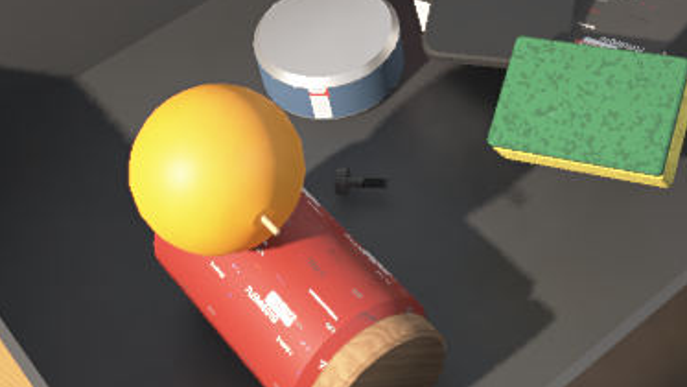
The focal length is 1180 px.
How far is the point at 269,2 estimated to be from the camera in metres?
0.751

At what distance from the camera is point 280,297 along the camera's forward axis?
52.5 cm

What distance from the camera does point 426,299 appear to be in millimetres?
601

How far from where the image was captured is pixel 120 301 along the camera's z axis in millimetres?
628

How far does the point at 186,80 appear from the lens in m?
0.720

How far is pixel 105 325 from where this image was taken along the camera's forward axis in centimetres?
62.1
